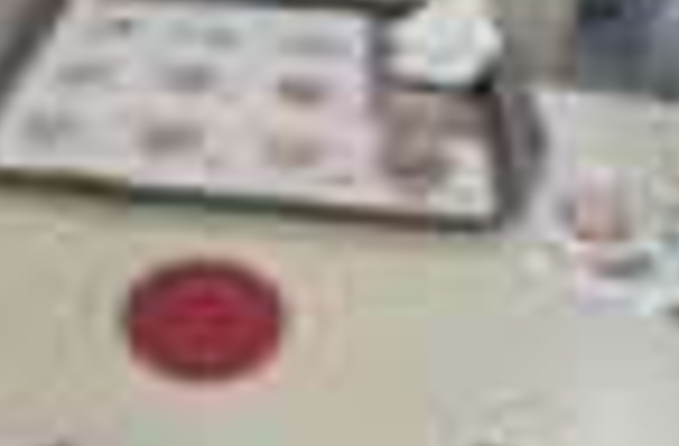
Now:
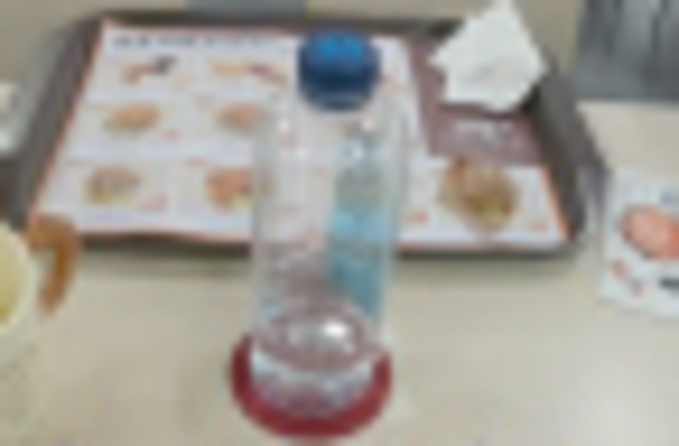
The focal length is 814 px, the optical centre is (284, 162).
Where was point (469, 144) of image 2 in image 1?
[412, 115]
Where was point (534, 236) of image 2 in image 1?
[463, 207]
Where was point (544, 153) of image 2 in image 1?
[489, 130]
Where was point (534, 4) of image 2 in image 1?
out of view
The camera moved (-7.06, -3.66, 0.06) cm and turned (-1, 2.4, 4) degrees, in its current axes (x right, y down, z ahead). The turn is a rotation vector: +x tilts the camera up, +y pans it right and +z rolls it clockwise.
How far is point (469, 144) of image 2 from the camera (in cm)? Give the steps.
Same point in image 1: (412, 115)
Lens distortion: small
Without the rotation = (412, 115) rotated by (1, -2.4, -4) degrees = (373, 93)
Disparity in x = 373 - 469 = -96 px
Pixels from centre = 373 - 284 = 89 px
Depth = (focal length * move right - pixels from centre * move ahead) / disparity = (814 * (-7.06) - 89 * 0.06) / (-96) = (-5746.84 - 5.34) / (-96) = -5752.18 / (-96) = 59.9 cm
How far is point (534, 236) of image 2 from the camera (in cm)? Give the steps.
Same point in image 1: (463, 207)
Lens distortion: too large to triangulate
Depth by eye ≈ 52.3 cm
